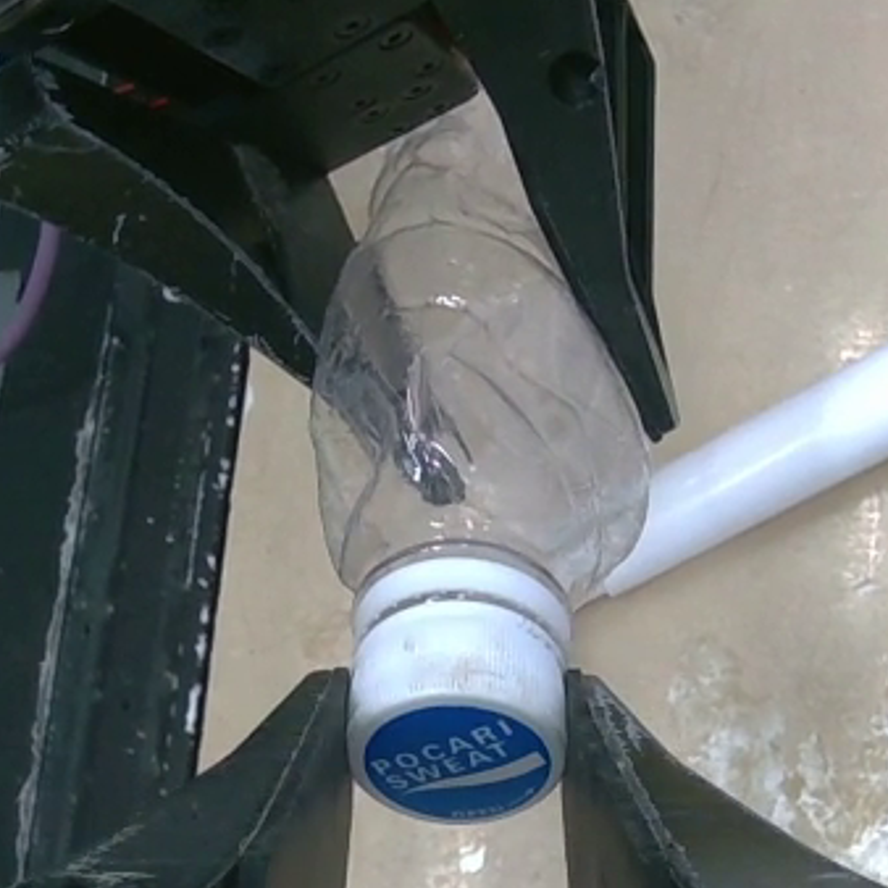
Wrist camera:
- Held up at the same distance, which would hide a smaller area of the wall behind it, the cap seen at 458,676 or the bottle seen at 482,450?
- The cap
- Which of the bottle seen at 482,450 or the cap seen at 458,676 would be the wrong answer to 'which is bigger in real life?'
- The cap
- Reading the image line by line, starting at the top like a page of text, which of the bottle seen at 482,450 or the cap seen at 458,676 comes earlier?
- The bottle
